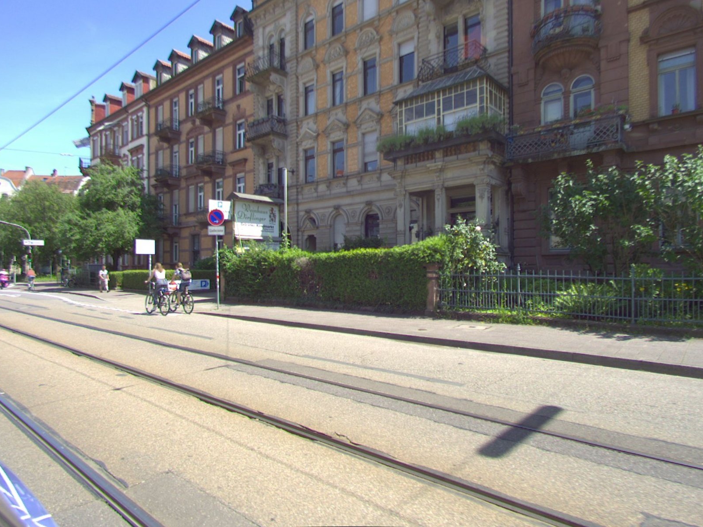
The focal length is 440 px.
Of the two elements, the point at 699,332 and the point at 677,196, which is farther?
the point at 677,196

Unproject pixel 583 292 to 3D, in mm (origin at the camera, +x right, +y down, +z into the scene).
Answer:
(5246, 628, 9875)

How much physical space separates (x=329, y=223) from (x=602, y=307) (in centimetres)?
1546

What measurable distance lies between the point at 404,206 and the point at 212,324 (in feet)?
30.8

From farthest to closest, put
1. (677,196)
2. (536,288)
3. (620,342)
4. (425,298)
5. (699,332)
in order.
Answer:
(425,298) > (536,288) > (677,196) > (699,332) > (620,342)

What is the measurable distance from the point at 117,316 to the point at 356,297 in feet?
24.0

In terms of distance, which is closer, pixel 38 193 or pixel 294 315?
pixel 294 315

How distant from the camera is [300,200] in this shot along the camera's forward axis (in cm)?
2488

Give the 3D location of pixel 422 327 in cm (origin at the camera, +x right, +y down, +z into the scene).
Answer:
(165, 145, 1023)

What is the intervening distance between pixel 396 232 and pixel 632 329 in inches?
398

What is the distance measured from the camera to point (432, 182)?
16.9m

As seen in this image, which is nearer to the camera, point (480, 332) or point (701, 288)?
point (480, 332)

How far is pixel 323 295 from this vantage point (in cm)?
1517

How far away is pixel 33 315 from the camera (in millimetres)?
14347

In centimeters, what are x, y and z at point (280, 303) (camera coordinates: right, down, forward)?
(-264, 145, 1646)

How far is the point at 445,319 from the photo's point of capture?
36.9 ft

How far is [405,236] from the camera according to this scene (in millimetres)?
17789

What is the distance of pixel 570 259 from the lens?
1561 cm

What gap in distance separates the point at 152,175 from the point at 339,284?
28.8m

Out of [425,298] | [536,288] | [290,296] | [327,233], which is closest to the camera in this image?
[536,288]

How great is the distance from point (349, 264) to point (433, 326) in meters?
4.71

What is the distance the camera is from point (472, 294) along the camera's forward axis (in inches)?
478

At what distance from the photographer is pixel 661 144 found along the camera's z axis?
13.7 metres
